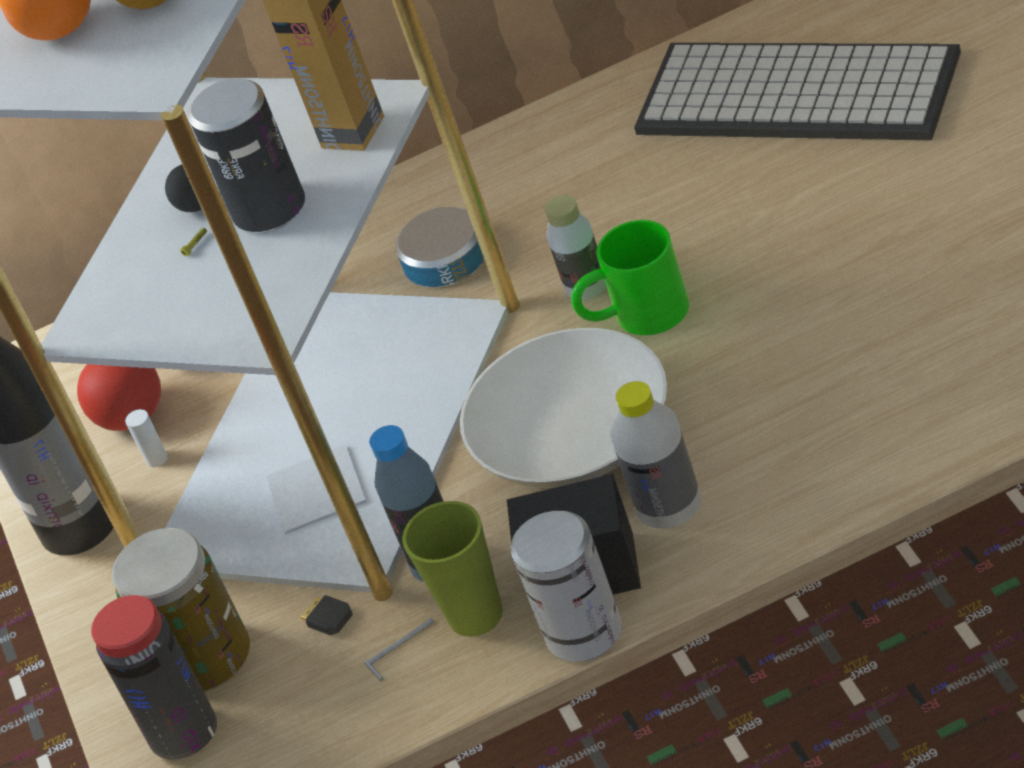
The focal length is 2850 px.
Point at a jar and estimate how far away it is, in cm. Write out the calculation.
Location: (186, 600)
Endpoints: (132, 542), (243, 661)
Size in pixels = sqrt((243 - 132)^2 + (661 - 542)^2) = 163 px
Actual size ≈ 14.3 cm
Distance = focal length * actual size / size in pixels = 2850 * 14.3 / 163 = 250.0 cm
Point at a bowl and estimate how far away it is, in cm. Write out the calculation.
Location: (555, 405)
Endpoints: (461, 433), (665, 382)
Size in pixels = sqrt((665 - 461)^2 + (433 - 382)^2) = 210 px
Actual size ≈ 18.7 cm
Distance = focal length * actual size / size in pixels = 2850 * 18.7 / 210 = 253.8 cm
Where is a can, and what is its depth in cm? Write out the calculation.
Location: (566, 586)
Endpoints: (529, 600), (604, 572)
Size in pixels = sqrt((604 - 529)^2 + (600 - 572)^2) = 80 px
Actual size ≈ 6.5 cm
Distance = focal length * actual size / size in pixels = 2850 * 6.5 / 80 = 231.6 cm
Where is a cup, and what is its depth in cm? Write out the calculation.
Location: (455, 565)
Endpoints: (435, 504), (468, 636)
Size in pixels = sqrt((468 - 435)^2 + (636 - 504)^2) = 136 px
Actual size ≈ 11.8 cm
Distance = focal length * actual size / size in pixels = 2850 * 11.8 / 136 = 247.3 cm
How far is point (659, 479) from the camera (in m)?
2.40
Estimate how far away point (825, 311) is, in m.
2.58
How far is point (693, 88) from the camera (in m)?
2.83
